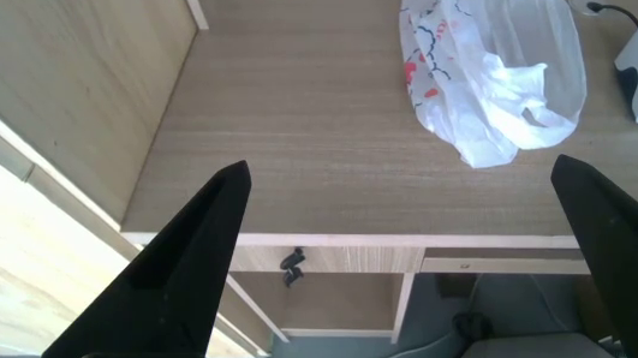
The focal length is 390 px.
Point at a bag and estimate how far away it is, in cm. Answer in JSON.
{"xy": [489, 97], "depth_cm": 34.9}
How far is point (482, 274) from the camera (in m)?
1.074
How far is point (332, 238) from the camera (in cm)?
38.8
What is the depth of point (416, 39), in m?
0.466
